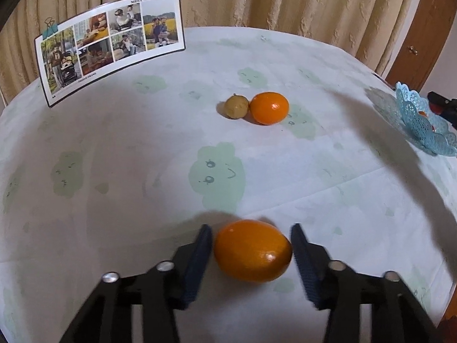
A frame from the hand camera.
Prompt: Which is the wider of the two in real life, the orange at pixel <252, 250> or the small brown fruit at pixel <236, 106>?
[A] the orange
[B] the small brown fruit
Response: A

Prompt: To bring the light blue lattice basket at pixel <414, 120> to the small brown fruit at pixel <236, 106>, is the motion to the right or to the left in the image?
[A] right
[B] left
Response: B

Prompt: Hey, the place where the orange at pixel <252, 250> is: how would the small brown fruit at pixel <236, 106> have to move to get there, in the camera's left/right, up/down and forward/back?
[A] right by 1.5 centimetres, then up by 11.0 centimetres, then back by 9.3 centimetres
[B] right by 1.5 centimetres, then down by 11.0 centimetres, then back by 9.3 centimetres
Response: B

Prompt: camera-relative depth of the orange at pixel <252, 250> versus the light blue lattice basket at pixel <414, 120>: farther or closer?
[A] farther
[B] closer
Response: B

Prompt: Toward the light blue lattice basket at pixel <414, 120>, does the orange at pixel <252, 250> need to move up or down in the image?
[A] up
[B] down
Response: A

